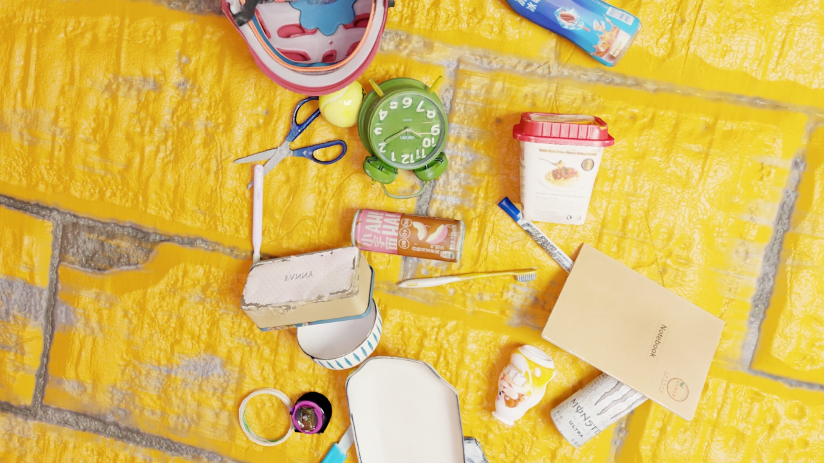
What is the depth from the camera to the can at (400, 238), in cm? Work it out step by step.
Opposite edges: (351, 227), (463, 242)
Actual size across the line of sight ≈ 15.1 cm
Apparent size = √((463 - 351)² + (242 - 227)²) = 113 px
Focal length ≈ 590 px
Distance from the camera = focal length × actual size / apparent size = 590 × 15.1 / 113 = 78.8 cm
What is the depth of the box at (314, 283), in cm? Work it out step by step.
Opposite edges: (241, 299), (373, 279)
Actual size across the line of sight ≈ 18.0 cm
Apparent size = √((373 - 241)² + (299 - 279)²) = 134 px
Distance from the camera = focal length × actual size / apparent size = 590 × 18.0 / 134 = 79.3 cm
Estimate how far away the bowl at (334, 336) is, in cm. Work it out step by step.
Opposite edges: (299, 347), (382, 319)
Actual size across the line of sight ≈ 11.9 cm
Apparent size = √((382 - 299)² + (347 - 319)²) = 88 px
Distance from the camera = focal length × actual size / apparent size = 590 × 11.9 / 88 = 79.8 cm
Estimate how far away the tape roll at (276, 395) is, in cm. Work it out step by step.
Opposite edges: (266, 387), (266, 446)
Actual size across the line of sight ≈ 8.7 cm
Apparent size = 446 - 387 = 59 px
Distance from the camera = focal length × actual size / apparent size = 590 × 8.7 / 59 = 87.0 cm
